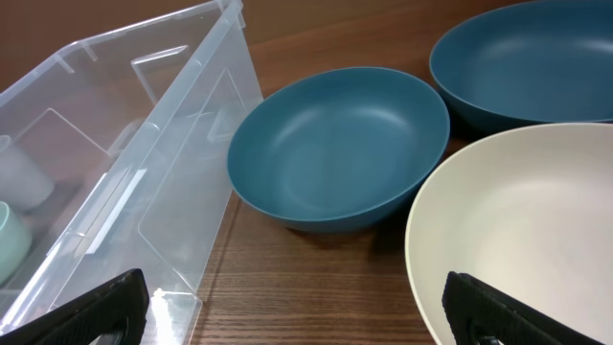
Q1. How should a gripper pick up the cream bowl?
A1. Pinch it gently by the rim

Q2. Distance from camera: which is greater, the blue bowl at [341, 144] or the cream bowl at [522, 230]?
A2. Depth comparison of the blue bowl at [341, 144] and the cream bowl at [522, 230]: the farther is the blue bowl.

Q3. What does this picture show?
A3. Two blue bowls and a cream bowl sit on a brown wood-look surface beside a clear plastic bin holding cup-like items, with dark gripper tips at the bottom edge.

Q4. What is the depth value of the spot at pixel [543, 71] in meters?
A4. The spot at pixel [543, 71] lies at roughly 0.324 metres from the camera.

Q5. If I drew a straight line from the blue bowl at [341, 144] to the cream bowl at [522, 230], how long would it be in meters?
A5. The actual distance between the blue bowl at [341, 144] and the cream bowl at [522, 230] is close to 0.179 metres.

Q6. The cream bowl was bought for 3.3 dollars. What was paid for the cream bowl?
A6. The cream bowl cost 3.3 dollars.

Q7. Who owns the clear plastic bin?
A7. The photo can't tell

